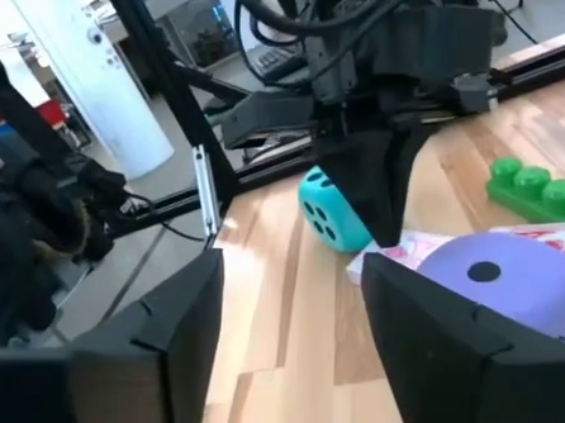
[request] After turning the image a quarter turn clockwise, would the purple die at pixel <501, 269> sit above or below the teal die at pixel <332, 218>?
A) above B) below
[reply] B
[request] If this photo were flipped horizontally, left to right, would the purple die at pixel <501, 269> be on the left or right side of the teal die at pixel <332, 218>?
A) right B) left
[reply] B
[request] To make 'the purple die at pixel <501, 269> is ___ the camera than the teal die at pixel <332, 218>' false, which would you put in the blank, closer to or farther from?
A) farther from B) closer to
[reply] A
[request] Compared with the purple die at pixel <501, 269>, does the lime eight-stud brick at pixel <549, 200> have more room between it and the photo's top edge?
A) yes B) no
[reply] B
